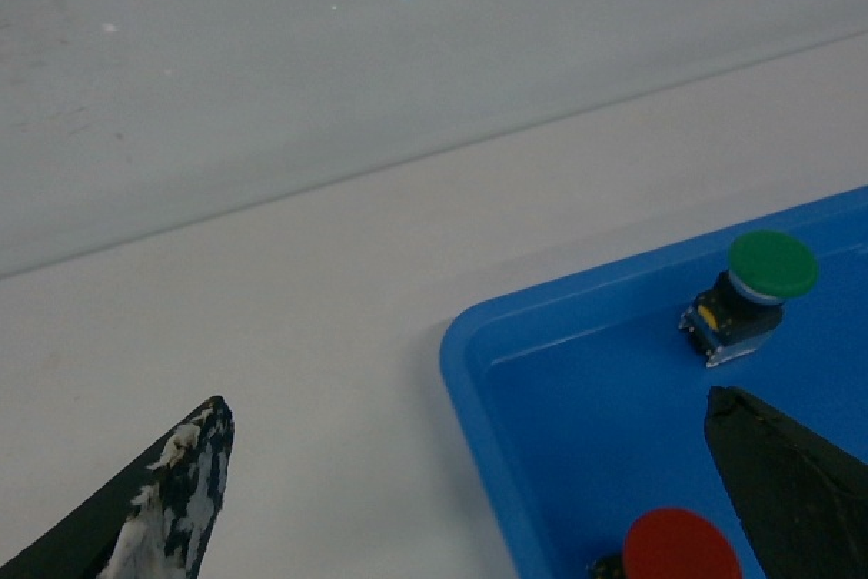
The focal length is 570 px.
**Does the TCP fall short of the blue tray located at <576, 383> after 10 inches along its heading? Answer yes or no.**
no

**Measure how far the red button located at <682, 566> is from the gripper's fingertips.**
approximately 14.3 centimeters

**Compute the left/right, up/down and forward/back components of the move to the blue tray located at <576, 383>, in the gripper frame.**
right 7.4 centimeters, down 13.6 centimeters and forward 16.5 centimeters

